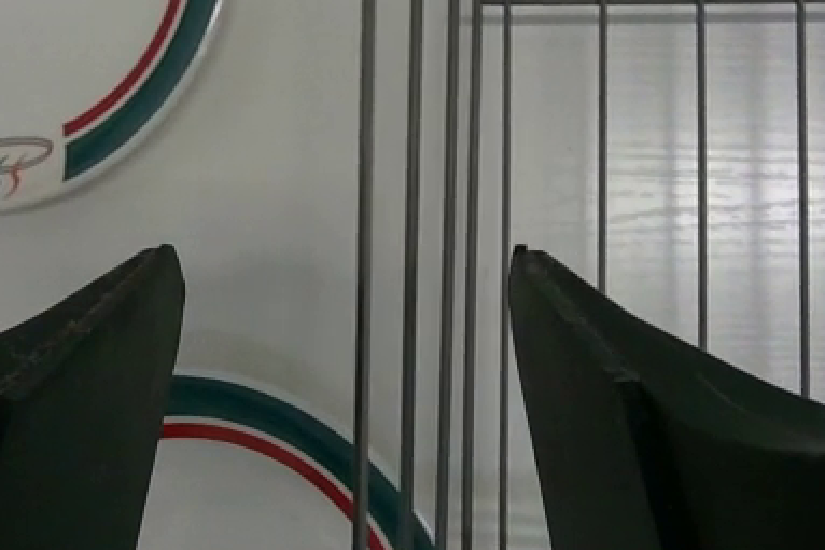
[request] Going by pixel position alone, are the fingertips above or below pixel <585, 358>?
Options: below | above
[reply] above
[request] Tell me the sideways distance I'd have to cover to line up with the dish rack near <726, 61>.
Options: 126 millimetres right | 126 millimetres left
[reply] 126 millimetres right
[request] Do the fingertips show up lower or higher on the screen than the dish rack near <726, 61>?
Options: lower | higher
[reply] lower
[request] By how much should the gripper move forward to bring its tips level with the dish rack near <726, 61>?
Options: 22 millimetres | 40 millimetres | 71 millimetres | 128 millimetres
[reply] 128 millimetres
